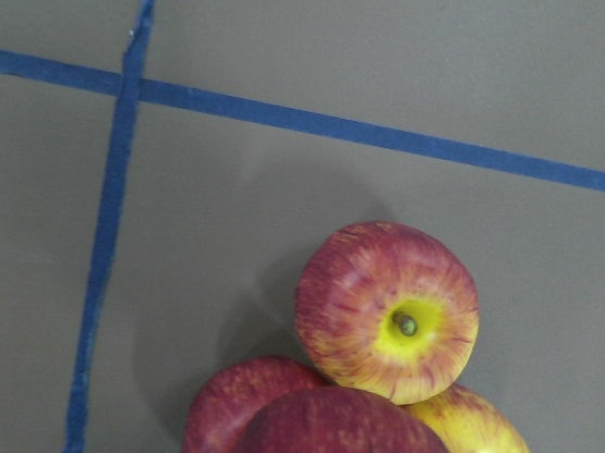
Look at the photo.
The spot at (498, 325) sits 10 in from the camera.
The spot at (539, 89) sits 10 in from the camera.
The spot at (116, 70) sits 8 in from the camera.
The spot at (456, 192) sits 10 in from the camera.
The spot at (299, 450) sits 5 in from the camera.
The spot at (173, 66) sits 9 in from the camera.
